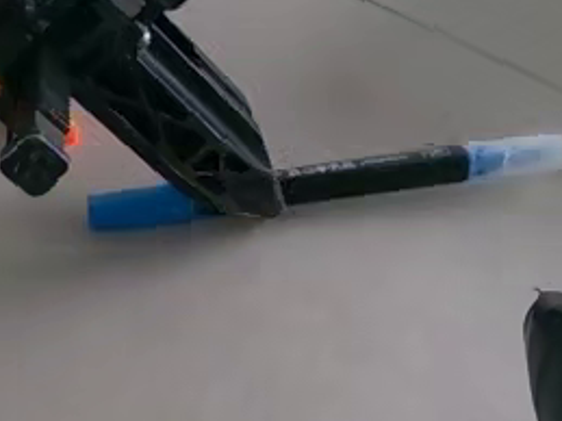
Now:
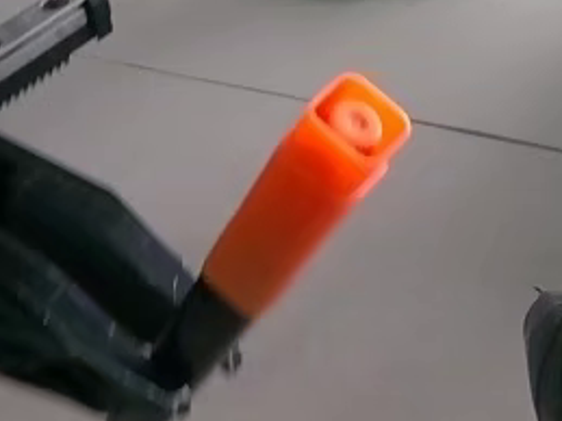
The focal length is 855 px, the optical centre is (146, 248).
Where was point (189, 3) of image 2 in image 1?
out of view
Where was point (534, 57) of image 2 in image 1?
out of view
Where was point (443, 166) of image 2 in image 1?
out of view
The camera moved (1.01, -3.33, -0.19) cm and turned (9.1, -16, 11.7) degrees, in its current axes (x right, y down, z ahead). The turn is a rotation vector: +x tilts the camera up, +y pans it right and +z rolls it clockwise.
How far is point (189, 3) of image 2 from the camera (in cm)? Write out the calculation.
Same point in image 1: out of view, so can't triangulate
Depth ~ 52.2 cm
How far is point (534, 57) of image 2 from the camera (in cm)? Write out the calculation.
Same point in image 1: out of view, so can't triangulate
Depth ~ 34.7 cm
